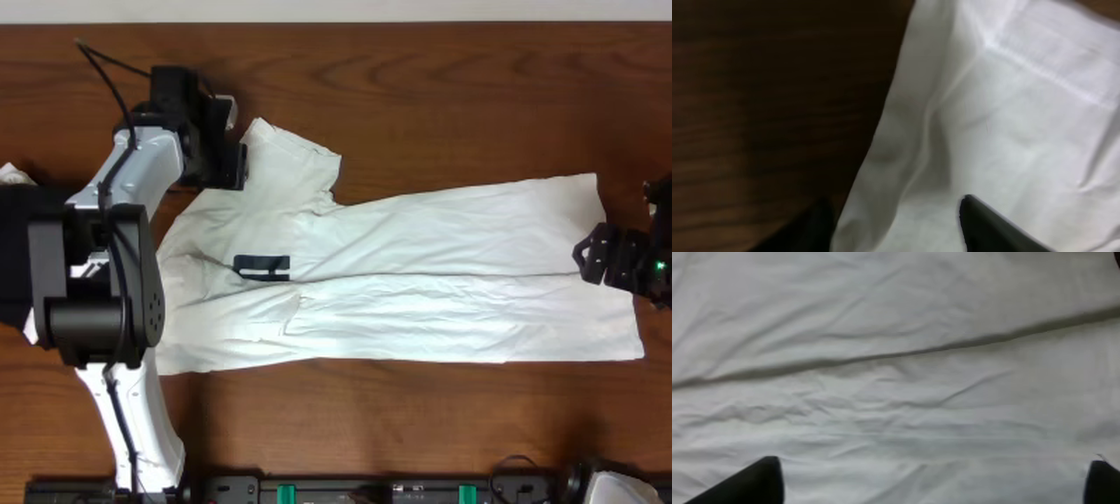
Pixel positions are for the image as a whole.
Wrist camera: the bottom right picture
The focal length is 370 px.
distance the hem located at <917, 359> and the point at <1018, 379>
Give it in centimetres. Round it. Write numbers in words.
Seven centimetres.
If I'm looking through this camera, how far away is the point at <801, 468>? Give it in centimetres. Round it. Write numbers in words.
Thirty-one centimetres.
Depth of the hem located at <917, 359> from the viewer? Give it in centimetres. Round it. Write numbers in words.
Twenty-seven centimetres.
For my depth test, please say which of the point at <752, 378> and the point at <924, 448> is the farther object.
The point at <752, 378>.
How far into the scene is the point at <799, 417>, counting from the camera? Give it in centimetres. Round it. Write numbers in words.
Thirty-one centimetres.
